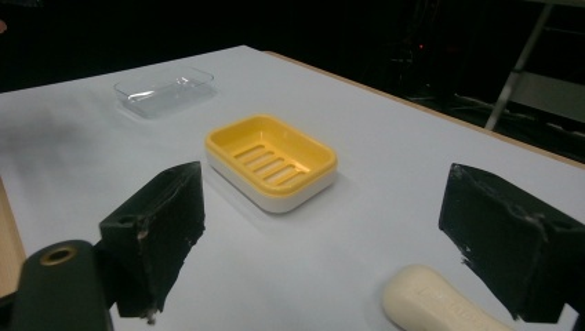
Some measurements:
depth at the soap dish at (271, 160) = 34 cm
